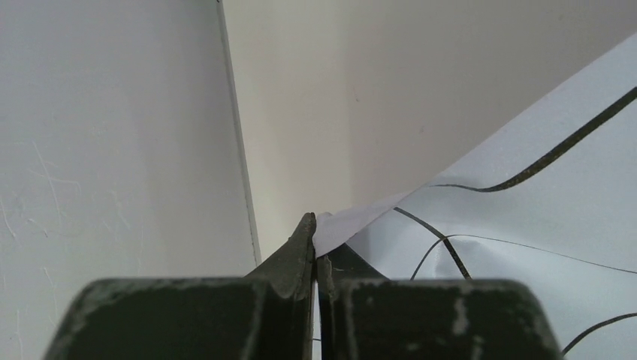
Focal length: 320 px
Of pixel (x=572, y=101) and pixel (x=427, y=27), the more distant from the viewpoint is pixel (x=427, y=27).
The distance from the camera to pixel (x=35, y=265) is 0.31 m.
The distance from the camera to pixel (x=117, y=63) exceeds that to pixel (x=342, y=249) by 0.26 m.
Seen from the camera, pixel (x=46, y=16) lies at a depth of 0.31 m.
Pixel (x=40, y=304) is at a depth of 0.31 m.
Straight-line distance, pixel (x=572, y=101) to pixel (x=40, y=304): 0.49 m.
